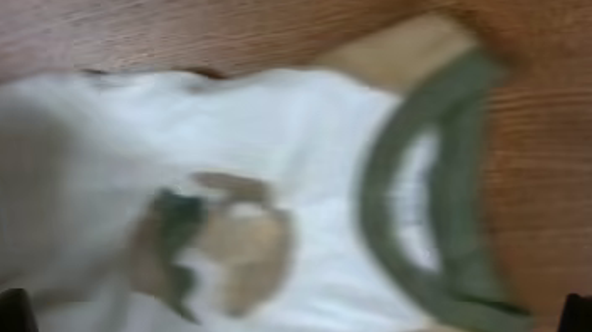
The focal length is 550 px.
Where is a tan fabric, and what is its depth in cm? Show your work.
Position in the image: (391, 59)
Opposite edges: (386, 30), (409, 88)
Size in the image = sqrt((409 - 386)^2 + (88 - 30)^2) = 62 px
Actual size: about 2.7 cm
Distance = focal length * actual size / size in the image = 550 * 2.7 / 62 = 24.0 cm
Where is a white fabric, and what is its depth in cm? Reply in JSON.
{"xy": [37, 161], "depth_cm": 29.4}
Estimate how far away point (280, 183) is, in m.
0.261
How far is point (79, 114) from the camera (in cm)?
28.2
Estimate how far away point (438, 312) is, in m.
0.253
